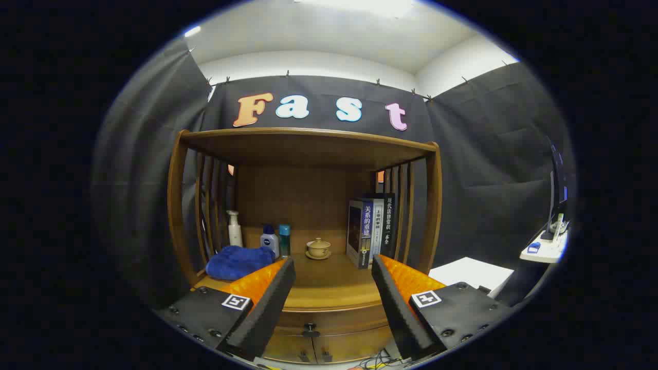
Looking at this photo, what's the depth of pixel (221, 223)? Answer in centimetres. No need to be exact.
44
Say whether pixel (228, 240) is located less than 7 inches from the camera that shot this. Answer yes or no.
no
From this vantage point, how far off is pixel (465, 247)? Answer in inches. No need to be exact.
36
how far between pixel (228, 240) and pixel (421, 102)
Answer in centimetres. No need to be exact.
179
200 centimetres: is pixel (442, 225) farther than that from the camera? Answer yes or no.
no
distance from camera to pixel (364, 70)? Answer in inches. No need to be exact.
48
